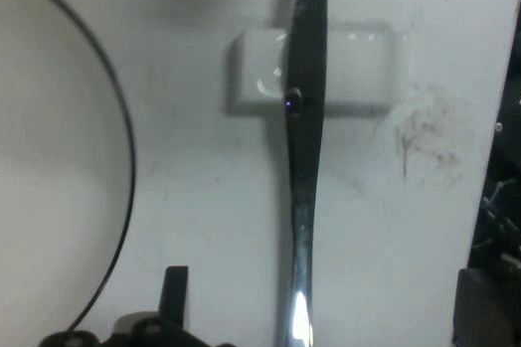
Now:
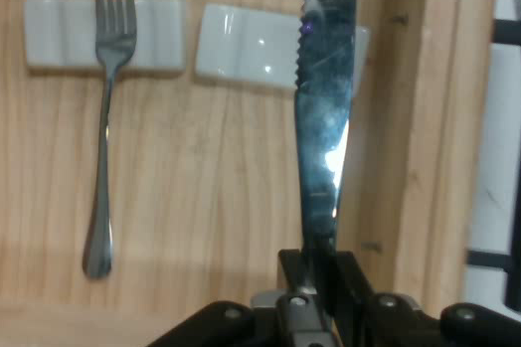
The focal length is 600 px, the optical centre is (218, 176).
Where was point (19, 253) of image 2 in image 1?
out of view
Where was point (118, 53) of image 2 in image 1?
out of view
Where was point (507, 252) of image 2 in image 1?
out of view
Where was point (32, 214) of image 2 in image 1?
out of view
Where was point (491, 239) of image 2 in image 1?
out of view
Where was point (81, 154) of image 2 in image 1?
out of view
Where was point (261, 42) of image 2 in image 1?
out of view
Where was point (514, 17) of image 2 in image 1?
out of view
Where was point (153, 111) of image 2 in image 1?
out of view
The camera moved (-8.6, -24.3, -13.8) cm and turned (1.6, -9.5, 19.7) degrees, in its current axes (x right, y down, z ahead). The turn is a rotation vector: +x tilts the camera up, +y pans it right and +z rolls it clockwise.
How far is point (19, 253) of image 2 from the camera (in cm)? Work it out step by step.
In image 1: out of view, so can't triangulate
Depth ≈ 41.7 cm
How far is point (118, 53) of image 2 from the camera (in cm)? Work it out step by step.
In image 1: out of view, so can't triangulate
Depth ≈ 39.5 cm
